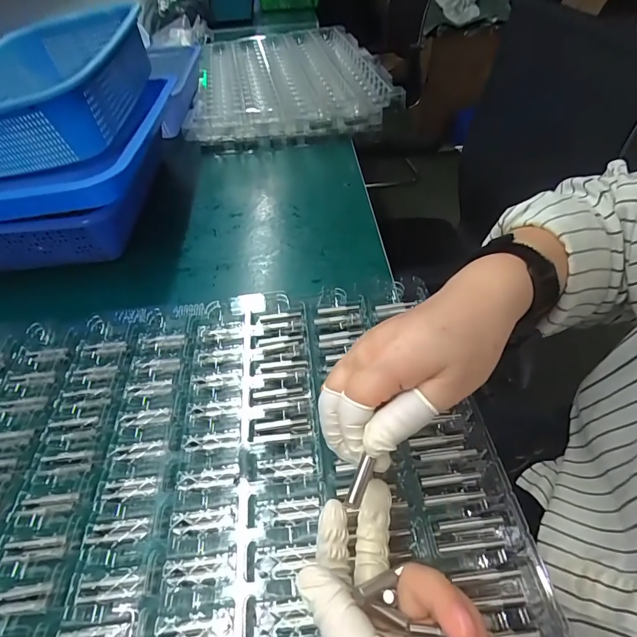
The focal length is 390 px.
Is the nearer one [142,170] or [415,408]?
[415,408]

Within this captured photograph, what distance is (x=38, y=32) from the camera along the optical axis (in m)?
0.598

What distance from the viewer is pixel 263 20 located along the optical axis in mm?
1512

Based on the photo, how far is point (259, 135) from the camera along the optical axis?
67.2cm

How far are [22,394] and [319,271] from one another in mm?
320

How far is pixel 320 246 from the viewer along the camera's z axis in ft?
1.642

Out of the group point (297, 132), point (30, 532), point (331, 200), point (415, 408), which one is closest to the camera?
point (415, 408)

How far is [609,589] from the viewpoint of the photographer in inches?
10.95

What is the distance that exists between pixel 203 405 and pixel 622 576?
1.124 ft

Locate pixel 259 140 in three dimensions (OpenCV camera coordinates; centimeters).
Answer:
(-10.4, -31.2, 68.0)

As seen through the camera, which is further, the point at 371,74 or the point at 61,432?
the point at 371,74

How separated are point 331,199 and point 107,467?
1.428ft

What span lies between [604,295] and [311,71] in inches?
30.03

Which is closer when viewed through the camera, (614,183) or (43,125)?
(614,183)

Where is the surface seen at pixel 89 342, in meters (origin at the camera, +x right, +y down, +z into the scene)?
(-0.231, 0.025, 0.392)

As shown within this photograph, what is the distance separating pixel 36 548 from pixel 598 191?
0.494m

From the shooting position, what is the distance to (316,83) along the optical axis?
2.532ft

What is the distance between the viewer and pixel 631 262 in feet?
0.931

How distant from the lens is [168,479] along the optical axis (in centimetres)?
29.7

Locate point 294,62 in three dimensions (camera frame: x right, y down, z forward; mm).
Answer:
(-53, -552, 839)

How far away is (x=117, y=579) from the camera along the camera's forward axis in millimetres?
256

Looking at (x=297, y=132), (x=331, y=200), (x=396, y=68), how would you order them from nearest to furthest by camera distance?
(x=331, y=200) → (x=297, y=132) → (x=396, y=68)

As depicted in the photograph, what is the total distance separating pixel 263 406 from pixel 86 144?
0.389m
